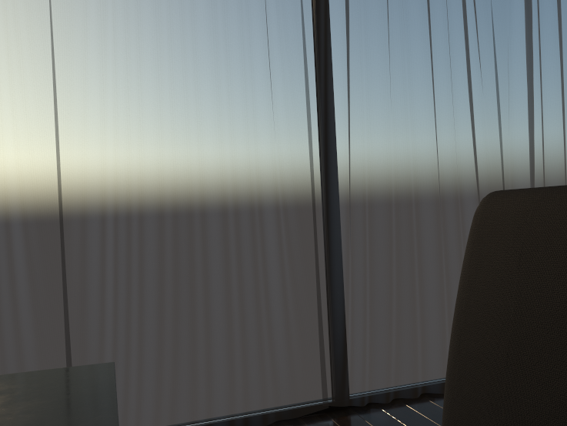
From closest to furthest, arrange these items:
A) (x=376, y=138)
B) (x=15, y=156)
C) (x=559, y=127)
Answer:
1. (x=15, y=156)
2. (x=376, y=138)
3. (x=559, y=127)

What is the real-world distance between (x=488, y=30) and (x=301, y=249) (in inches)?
61.2

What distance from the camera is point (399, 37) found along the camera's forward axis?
3318 mm

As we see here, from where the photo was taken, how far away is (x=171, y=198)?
294cm

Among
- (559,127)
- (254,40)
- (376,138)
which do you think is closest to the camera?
(254,40)

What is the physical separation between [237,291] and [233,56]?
105 cm

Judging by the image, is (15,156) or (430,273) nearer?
(15,156)

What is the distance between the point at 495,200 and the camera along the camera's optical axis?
28.9 inches

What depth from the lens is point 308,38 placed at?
3154 mm

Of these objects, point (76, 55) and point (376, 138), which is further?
point (376, 138)

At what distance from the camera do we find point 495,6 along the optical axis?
3530 mm

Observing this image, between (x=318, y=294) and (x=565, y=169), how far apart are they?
1586 mm

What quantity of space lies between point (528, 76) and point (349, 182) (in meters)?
1.22

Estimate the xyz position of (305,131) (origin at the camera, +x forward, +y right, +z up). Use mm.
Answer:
(3136, 102, 379)

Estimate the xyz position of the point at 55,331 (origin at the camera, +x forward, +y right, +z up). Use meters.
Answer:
(2.76, -0.90, -0.47)

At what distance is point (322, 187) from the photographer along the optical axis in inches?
125

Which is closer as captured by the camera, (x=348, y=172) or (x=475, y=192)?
(x=348, y=172)

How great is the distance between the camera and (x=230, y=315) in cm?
297

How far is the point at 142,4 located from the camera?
293 cm

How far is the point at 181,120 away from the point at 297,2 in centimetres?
79

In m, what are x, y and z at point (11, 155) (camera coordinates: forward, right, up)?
(2.72, -1.06, 0.22)

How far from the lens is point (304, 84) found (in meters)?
3.13

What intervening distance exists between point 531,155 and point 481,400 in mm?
3098
